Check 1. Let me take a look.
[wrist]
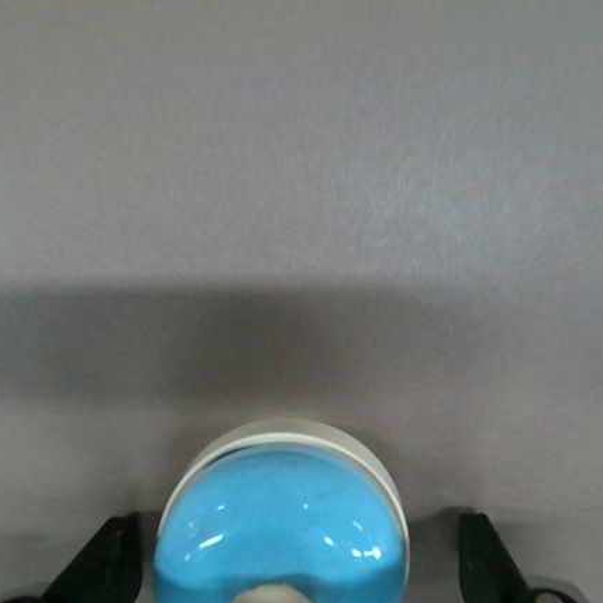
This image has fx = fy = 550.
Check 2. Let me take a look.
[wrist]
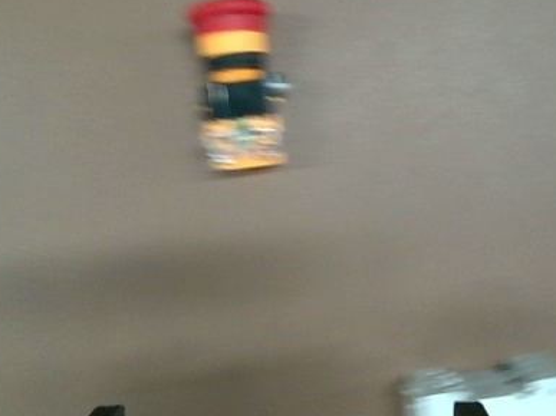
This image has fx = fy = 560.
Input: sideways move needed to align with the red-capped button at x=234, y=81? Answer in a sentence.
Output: Lining my fingers up with the red-capped button at x=234, y=81 takes a sideways move of 3.0 centimetres left.
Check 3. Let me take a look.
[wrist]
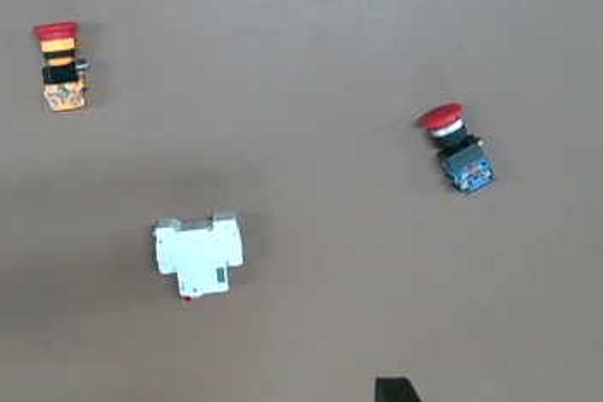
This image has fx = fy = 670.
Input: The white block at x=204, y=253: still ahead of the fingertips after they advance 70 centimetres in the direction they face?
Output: no
